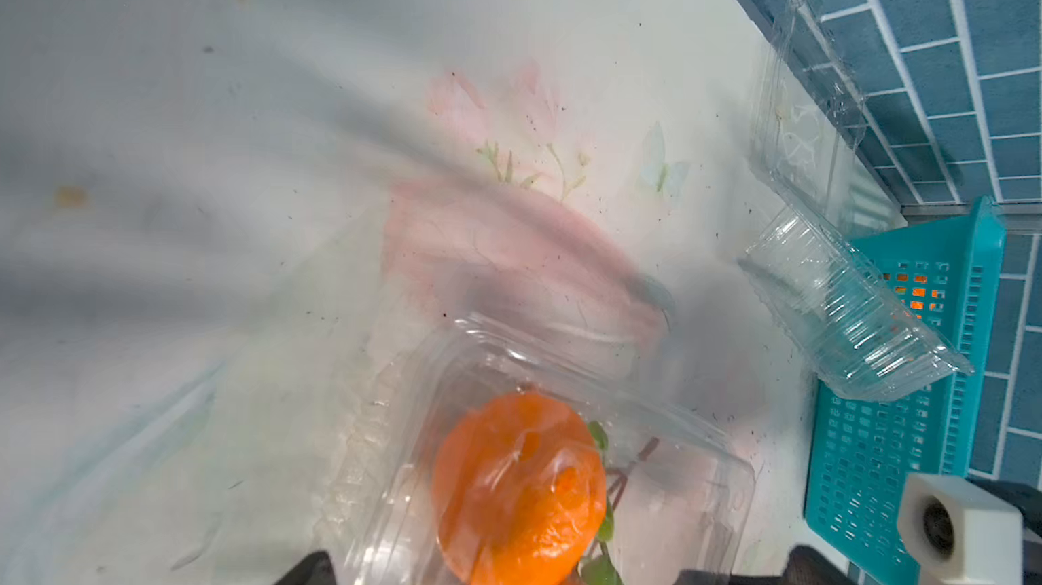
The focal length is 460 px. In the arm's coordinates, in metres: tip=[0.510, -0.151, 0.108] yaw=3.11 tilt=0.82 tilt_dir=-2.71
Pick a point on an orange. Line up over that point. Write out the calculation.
Orange: at (517, 483)
Going straight down, the gripper lands at: (381, 422)
Error right in the image ≈ 0.022 m
Error up in the image ≈ -0.010 m
Image right, in the arm's axes = (cos(yaw), sin(yaw)) = (cos(3.11), sin(3.11)) = (-1.000, 0.032)
Image up, in the arm's axes = (-sin(yaw), cos(yaw)) = (-0.032, -1.000)
Move = error right * image right + error up * image up = 0.022 * (-1.000, 0.032) + (-0.010) * (-0.032, -1.000) = (-0.022, 0.011) m
Goal = tip + move = (0.510, -0.151) + (-0.022, 0.011) = (0.488, -0.140) m
Distance to move = sqrt((-0.022)^2 + 0.011^2) = 0.025 m
Already lined up (within 0.02 m)? 0.025 >= 0.02, so no
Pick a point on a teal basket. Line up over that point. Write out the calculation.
Teal basket: at (939, 260)
Going straight down, the gripper lands at: (381, 422)
Error right in the image ≈ 0.430 m
Error up in the image ≈ 0.037 m
Image right, in the arm's axes = (cos(yaw), sin(yaw)) = (cos(3.11), sin(3.11)) = (-1.000, 0.032)
Image up, in the arm's axes = (-sin(yaw), cos(yaw)) = (-0.032, -1.000)
Move = error right * image right + error up * image up = 0.430 * (-1.000, 0.032) + 0.037 * (-0.032, -1.000) = (-0.431, -0.023) m
Goal = tip + move = (0.510, -0.151) + (-0.431, -0.023) = (0.079, -0.174) m
Distance to move = sqrt((-0.431)^2 + (-0.023)^2) = 0.432 m
Already lined up (within 0.02 m)? 0.432 >= 0.02, so no
